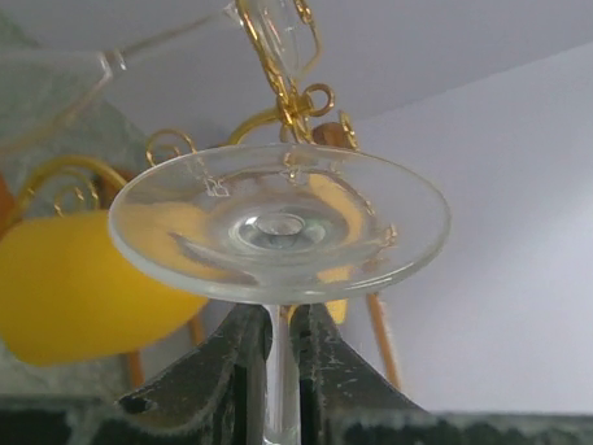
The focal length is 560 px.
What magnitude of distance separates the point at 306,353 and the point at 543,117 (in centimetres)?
89.7

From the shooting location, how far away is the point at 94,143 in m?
0.75

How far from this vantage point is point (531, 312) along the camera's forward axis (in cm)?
79.6

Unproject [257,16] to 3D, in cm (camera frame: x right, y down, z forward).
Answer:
(-1.7, -9.0, 24.8)

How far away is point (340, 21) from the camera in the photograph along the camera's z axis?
750 millimetres

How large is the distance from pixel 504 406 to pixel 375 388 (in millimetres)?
772

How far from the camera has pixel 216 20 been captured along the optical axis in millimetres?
718

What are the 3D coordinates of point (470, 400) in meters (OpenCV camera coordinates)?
(0.248, 0.253, 0.781)

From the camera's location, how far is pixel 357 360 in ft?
0.32

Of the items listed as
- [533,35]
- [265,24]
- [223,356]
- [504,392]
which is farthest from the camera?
[533,35]

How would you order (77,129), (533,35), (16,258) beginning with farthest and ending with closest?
(533,35)
(77,129)
(16,258)

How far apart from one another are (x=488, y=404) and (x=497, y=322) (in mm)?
117

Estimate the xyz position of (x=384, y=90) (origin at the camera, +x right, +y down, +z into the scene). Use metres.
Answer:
(0.144, -0.214, 0.910)

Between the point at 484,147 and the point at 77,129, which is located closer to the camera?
the point at 77,129

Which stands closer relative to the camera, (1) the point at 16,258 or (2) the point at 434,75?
(1) the point at 16,258

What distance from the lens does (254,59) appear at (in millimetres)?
797

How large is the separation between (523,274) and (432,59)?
1.156ft

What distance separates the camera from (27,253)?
0.909ft

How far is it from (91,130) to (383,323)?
0.45 metres

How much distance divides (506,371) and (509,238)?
0.20 m

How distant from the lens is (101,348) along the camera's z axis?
0.925 ft

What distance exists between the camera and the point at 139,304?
0.27 metres

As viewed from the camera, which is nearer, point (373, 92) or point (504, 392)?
point (504, 392)
